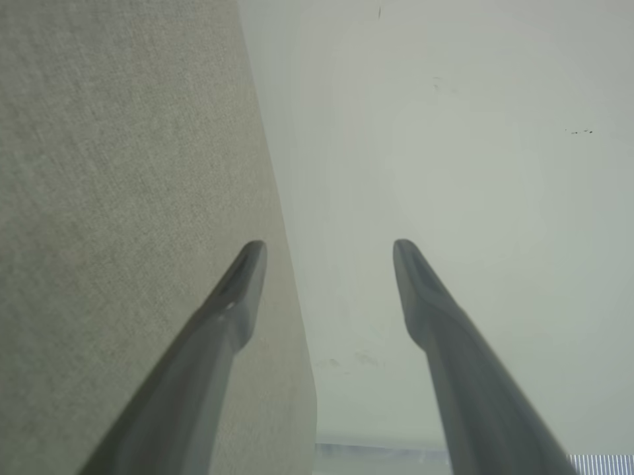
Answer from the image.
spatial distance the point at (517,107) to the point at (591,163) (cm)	19.2
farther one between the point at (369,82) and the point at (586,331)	point at (586,331)
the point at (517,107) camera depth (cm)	51.6
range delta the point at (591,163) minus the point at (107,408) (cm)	38.4
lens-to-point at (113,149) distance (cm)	16.4
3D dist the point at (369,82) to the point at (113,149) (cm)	46.2
